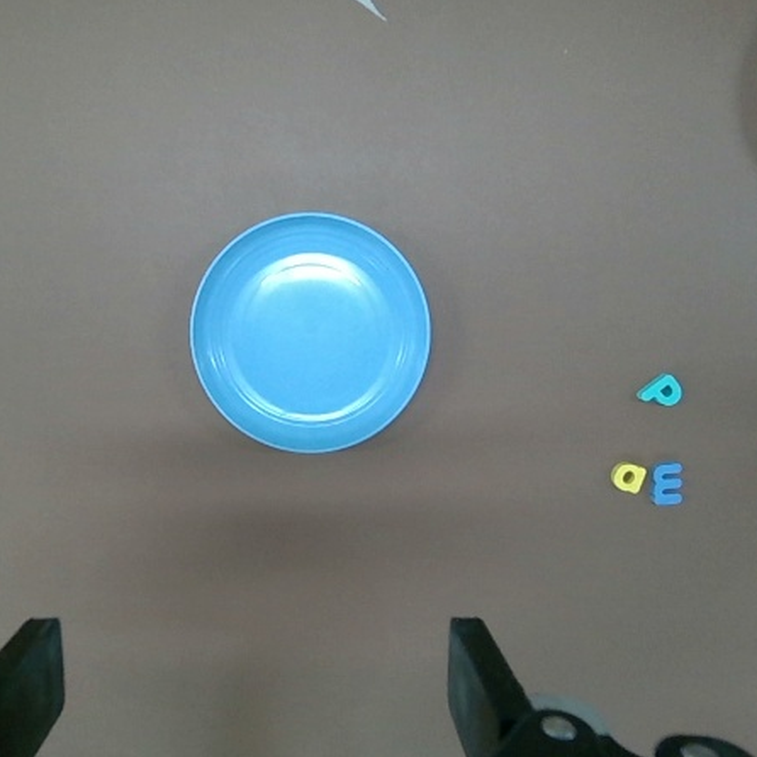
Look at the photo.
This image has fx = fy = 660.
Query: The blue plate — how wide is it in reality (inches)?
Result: 7.9
